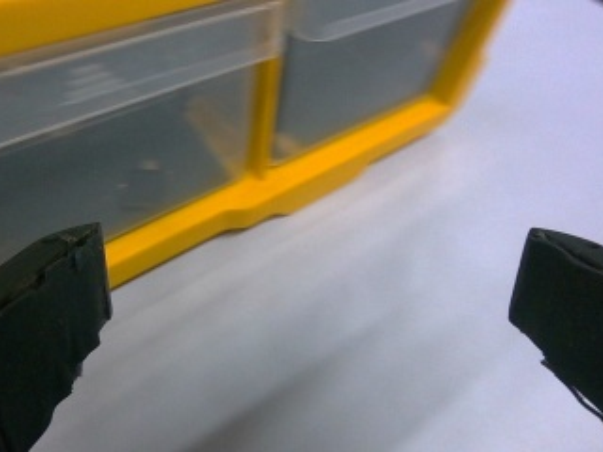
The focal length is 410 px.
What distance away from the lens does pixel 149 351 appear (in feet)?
0.506

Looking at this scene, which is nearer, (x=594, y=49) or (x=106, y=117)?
(x=106, y=117)

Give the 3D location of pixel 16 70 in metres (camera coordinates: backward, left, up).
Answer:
(-0.084, 0.062, 0.034)

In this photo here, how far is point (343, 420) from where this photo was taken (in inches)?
5.99

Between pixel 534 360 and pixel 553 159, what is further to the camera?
pixel 553 159

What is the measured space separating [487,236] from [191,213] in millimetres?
149

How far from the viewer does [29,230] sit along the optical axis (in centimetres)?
12.2

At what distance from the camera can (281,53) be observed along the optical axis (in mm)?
136

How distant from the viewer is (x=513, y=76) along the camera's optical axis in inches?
12.12

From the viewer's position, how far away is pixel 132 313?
0.531ft

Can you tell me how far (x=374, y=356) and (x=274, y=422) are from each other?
4.8cm

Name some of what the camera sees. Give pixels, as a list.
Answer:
- clear bottom drawers (108, 151)

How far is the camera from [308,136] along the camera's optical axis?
18.3 cm

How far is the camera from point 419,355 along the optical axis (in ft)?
0.565

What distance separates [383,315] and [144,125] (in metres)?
0.123

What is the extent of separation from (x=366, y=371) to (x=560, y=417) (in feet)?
0.254

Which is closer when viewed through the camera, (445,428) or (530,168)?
(445,428)

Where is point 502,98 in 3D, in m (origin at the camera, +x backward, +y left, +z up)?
(-0.289, -0.136, 0.087)
